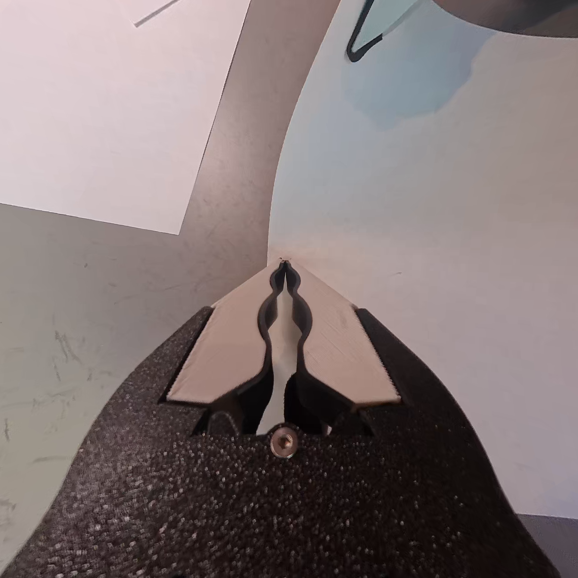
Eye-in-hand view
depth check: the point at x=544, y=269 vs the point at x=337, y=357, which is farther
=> the point at x=544, y=269
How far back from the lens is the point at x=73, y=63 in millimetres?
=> 203 millimeters
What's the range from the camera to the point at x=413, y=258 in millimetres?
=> 148 millimeters
